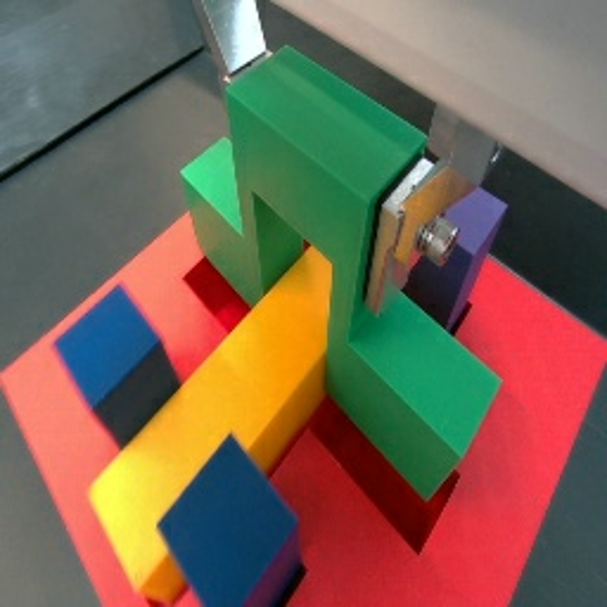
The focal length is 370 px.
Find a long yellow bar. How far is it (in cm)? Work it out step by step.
Location: (264, 382)
Edges: (181, 387), (278, 459)
Apparent size = √((278 - 181)² + (459 - 387)²) = 121 px
Physical size ≈ 5.1 cm
Depth = focal length × physical size / apparent size = 370 × 5.1 / 121 = 15.6 cm
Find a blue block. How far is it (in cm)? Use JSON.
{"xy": [235, 541], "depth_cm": 10.6}
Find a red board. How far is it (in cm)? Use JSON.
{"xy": [548, 363], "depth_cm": 18.7}
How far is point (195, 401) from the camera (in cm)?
15.3
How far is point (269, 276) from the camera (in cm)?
18.4
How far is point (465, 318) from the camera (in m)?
0.20
